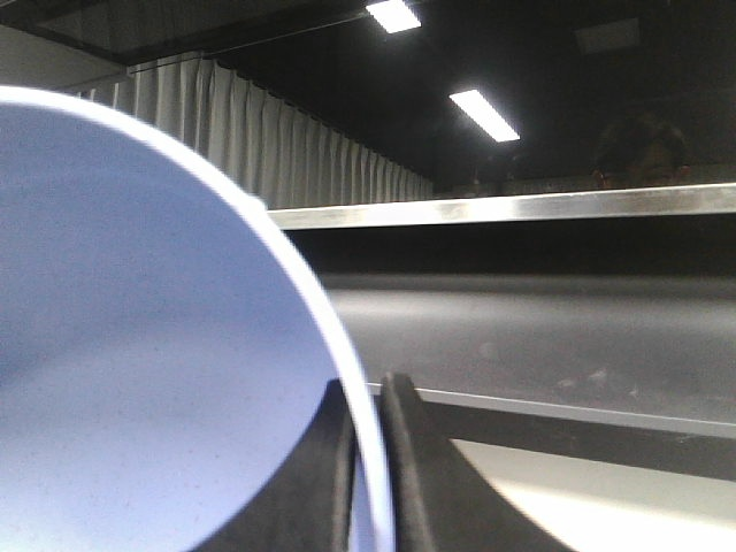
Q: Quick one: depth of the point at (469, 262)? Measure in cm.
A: Looks like 40.6 cm.
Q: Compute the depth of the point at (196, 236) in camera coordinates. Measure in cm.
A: Approximately 15.3 cm.
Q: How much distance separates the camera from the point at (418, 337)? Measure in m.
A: Approximately 0.384 m.
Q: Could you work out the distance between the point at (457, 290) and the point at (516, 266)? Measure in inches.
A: 1.8 in or so.
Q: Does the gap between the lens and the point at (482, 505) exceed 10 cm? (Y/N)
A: N
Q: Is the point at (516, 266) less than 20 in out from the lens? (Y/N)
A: Y
